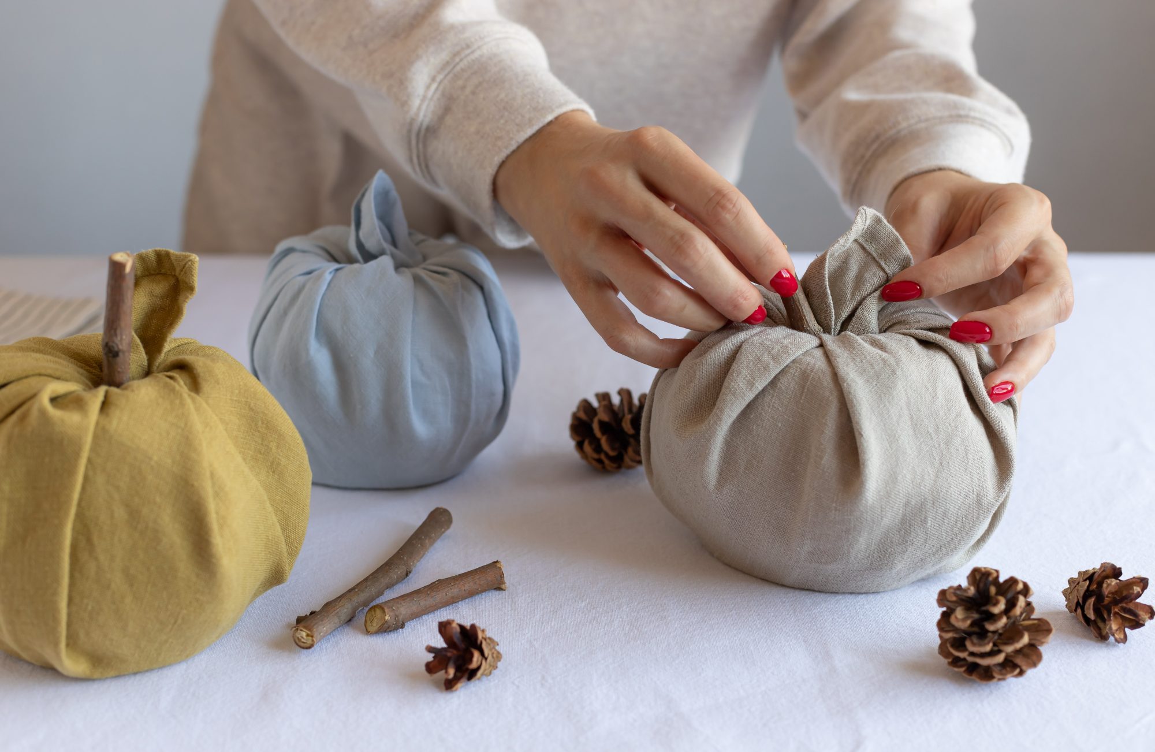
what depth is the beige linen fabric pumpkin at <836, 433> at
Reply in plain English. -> From where the picture was taken, the beige linen fabric pumpkin at <836, 433> is about 0.570 m away.
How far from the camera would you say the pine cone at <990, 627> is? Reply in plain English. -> The pine cone at <990, 627> has a depth from the camera of 0.541 m.
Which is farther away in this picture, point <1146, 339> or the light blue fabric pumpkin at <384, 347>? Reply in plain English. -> Comparing point <1146, 339> with the light blue fabric pumpkin at <384, 347>, the object at greater depth is point <1146, 339>.
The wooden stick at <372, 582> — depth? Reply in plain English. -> The depth of the wooden stick at <372, 582> is 0.589 m.
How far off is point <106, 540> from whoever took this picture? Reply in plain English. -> From the lens, point <106, 540> is about 0.518 m away.
